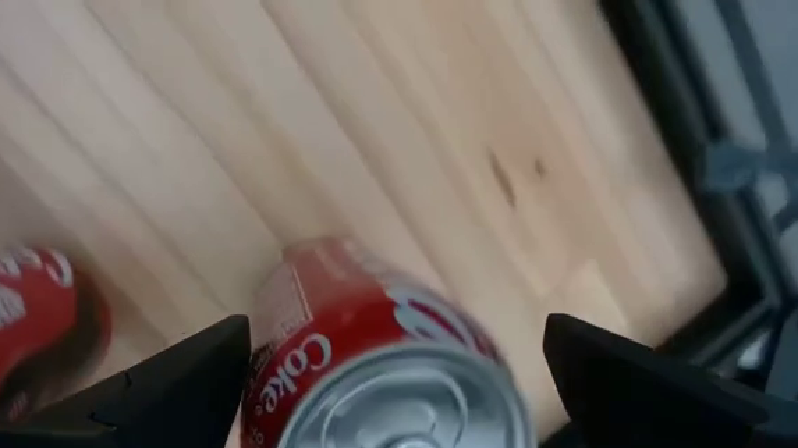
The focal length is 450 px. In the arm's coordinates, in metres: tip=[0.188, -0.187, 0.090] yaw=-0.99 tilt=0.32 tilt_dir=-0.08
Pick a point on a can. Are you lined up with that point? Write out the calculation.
Can: pixel (386, 419)
Where the gripper would land: (404, 328)
Offset right in the picture ≈ -0.010 m
Offset up in the picture ≈ -0.010 m
Picture right, in the arm's axes = (cos(yaw), sin(yaw)) = (cos(-0.99), sin(-0.99)) = (0.549, -0.836)
Picture up, in the arm's axes = (-sin(yaw), cos(yaw)) = (0.836, 0.549)
Move = offset right × picture right + offset up × picture up = -0.010 × (0.549, -0.836) + (-0.010) × (0.836, 0.549) = (-0.014, 0.003) m
Target = tip + move = (0.188, -0.187) + (-0.014, 0.003) = (0.174, -0.184) m
Length of the move = √((-0.014)² + 0.003²) = 0.014 m
Lined up (within 0.02 m)? 0.014 < 0.02, so yes
